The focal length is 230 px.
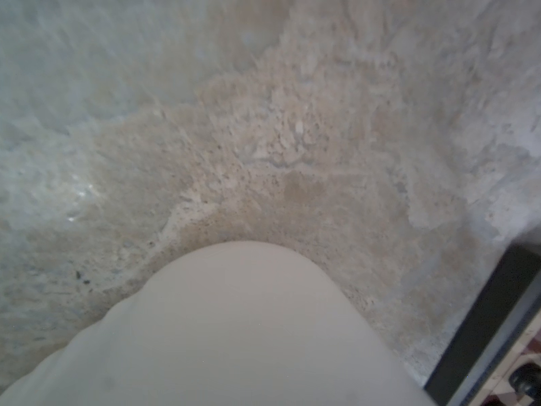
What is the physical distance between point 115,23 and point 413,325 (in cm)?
16.1

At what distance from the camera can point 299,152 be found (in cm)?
7.4

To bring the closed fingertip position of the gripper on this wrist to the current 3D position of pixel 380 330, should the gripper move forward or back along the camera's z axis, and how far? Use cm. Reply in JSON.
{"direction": "forward", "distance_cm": 2.3}

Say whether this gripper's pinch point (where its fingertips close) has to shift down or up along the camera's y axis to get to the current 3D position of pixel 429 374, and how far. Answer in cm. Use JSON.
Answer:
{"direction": "down", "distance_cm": 4.3}

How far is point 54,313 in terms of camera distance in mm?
73

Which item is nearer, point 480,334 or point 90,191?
point 90,191

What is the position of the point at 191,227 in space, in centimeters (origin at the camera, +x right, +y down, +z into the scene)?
(-2.6, 0.8, 7.3)

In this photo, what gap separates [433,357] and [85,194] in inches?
7.35

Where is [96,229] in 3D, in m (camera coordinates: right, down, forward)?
(-0.054, 0.008, 0.067)

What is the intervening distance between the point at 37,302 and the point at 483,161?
16.6cm

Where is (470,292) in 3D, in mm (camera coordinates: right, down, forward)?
(102, 43, 117)

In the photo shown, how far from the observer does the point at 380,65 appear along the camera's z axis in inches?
2.76

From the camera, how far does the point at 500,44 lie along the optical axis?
0.248ft

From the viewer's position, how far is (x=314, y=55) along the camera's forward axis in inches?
2.57

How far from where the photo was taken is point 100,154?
2.40 inches

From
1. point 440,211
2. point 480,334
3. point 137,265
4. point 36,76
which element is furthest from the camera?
point 480,334

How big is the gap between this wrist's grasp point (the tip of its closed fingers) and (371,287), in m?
0.055

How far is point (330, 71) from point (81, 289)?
0.102m

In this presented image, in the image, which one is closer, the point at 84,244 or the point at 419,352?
the point at 84,244

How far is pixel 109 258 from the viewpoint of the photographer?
71 mm

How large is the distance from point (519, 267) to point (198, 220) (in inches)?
5.58

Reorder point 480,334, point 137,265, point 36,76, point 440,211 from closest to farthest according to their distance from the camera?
point 36,76 < point 137,265 < point 440,211 < point 480,334

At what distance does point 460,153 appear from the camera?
0.087 metres

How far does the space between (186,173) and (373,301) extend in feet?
0.317

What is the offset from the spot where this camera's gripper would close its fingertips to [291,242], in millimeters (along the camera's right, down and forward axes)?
(12, -42, -7)

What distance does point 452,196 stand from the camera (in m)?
0.093
